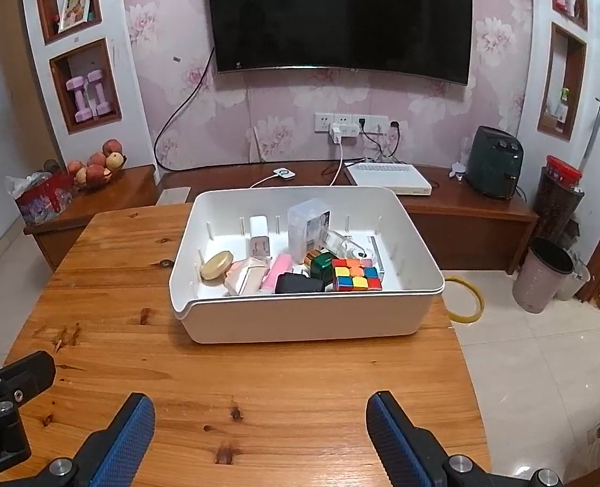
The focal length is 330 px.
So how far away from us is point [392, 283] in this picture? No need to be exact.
Roughly 0.47 m.
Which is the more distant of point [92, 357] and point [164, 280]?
Point [164, 280].
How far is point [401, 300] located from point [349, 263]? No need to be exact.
Roughly 0.09 m.
